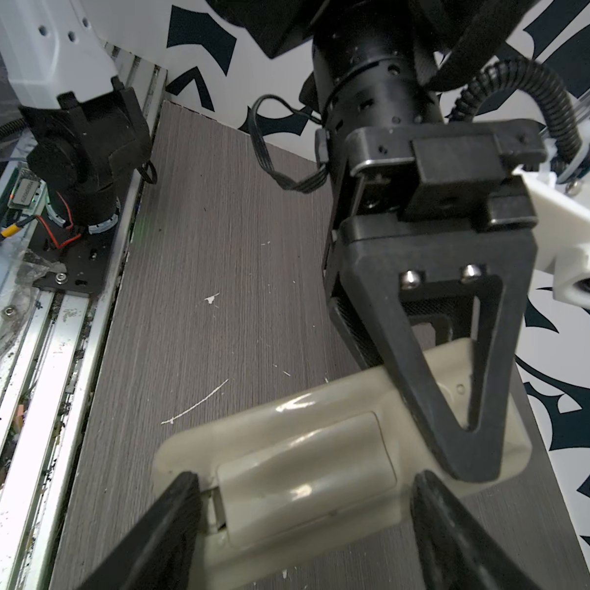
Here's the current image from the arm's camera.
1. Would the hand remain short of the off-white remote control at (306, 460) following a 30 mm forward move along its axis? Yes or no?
No.
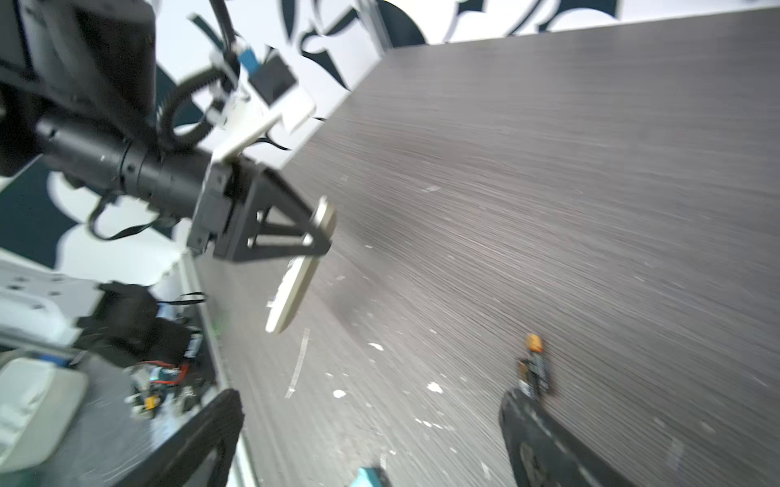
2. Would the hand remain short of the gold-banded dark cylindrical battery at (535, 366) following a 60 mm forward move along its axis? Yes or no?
Yes.
